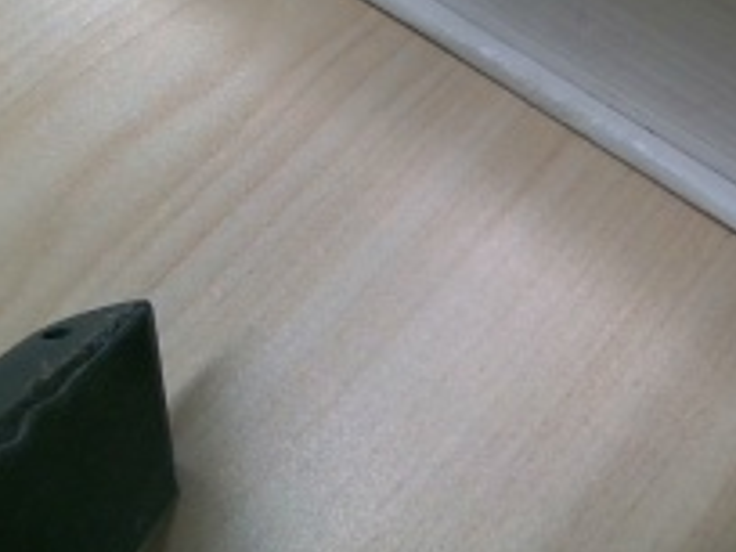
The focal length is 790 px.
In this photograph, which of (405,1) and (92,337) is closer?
(92,337)

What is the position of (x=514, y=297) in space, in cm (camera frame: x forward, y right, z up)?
(10.5, 2.0, -0.3)

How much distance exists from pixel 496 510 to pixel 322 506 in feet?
0.068

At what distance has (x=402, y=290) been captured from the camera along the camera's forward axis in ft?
0.353

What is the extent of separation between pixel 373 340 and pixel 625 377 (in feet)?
0.110

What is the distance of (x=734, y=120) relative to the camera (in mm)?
98

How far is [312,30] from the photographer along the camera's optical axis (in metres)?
0.132

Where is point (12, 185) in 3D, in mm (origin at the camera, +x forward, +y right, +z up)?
(123, -52, 13)

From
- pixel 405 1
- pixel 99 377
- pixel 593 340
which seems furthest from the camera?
pixel 405 1

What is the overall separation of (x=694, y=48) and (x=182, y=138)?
0.076 metres

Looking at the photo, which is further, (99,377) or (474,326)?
(474,326)

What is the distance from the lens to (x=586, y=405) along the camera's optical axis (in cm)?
9.7

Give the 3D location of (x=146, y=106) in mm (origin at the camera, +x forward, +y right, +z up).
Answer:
(128, -34, 26)

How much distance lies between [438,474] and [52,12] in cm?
10.2

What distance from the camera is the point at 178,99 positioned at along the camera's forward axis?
12.8 cm

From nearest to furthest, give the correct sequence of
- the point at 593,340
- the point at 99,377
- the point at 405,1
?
1. the point at 99,377
2. the point at 593,340
3. the point at 405,1

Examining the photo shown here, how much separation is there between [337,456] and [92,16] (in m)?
0.088

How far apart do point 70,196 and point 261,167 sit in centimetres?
2.8

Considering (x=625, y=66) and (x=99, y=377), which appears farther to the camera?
(x=625, y=66)

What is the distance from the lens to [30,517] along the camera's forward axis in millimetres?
69

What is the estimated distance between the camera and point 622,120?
114 mm

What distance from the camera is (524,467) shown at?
0.310ft

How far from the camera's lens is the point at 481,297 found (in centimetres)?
10.6
